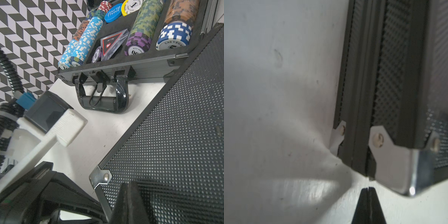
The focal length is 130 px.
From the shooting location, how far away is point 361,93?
6.8 cm

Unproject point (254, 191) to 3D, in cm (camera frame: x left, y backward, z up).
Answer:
(4.0, -7.0, -3.8)

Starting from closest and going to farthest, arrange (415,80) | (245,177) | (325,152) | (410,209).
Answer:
(415,80) < (245,177) < (325,152) < (410,209)

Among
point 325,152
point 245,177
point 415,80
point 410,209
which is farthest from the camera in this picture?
point 410,209

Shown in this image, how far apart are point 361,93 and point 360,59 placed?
0.019m

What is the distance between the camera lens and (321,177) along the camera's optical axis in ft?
0.293

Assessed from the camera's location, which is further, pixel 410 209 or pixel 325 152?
pixel 410 209

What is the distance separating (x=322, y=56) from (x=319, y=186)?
81mm

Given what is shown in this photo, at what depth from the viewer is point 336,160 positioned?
0.311ft

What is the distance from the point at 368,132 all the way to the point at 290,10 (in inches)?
2.79

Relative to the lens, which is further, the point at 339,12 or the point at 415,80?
the point at 339,12

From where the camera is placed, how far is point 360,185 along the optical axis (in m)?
0.108

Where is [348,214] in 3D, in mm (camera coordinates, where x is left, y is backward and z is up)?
(-11, -103, -79)

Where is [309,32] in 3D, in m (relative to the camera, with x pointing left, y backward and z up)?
(0.015, -0.076, 0.042)

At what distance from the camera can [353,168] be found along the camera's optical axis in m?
0.065

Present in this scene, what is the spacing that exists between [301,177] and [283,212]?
19 mm

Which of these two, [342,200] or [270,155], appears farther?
[342,200]

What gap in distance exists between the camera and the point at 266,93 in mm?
68

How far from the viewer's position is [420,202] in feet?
0.542

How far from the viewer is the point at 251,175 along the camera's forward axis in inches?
2.70

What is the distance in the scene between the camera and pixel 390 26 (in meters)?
0.058

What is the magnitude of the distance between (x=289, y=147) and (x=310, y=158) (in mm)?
15

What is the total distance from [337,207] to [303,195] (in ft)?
0.103
